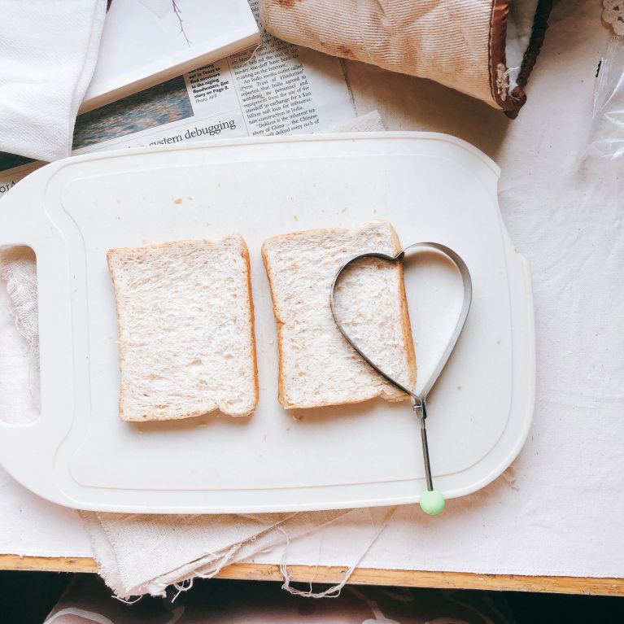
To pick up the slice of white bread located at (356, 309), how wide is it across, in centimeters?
7.9 cm
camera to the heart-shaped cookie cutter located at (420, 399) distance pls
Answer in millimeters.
Roughly 535 mm.
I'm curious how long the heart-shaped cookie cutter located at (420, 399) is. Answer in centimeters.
Roughly 16.0 cm at its longest.
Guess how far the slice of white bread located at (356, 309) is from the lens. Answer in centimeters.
It's 54.3 cm away.
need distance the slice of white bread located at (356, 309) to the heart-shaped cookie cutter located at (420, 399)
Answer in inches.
2.6 in or so.
